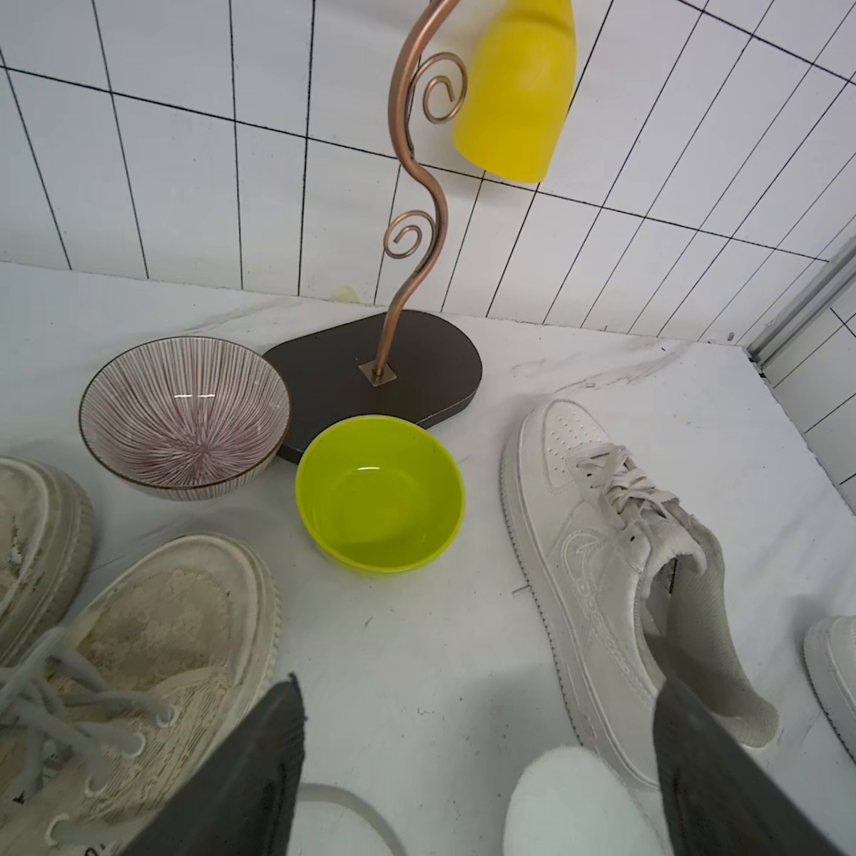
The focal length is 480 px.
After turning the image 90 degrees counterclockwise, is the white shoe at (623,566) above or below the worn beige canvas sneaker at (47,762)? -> above
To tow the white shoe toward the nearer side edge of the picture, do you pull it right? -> yes
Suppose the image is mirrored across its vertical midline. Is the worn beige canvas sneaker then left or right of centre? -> right
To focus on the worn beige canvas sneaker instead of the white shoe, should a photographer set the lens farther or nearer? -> nearer
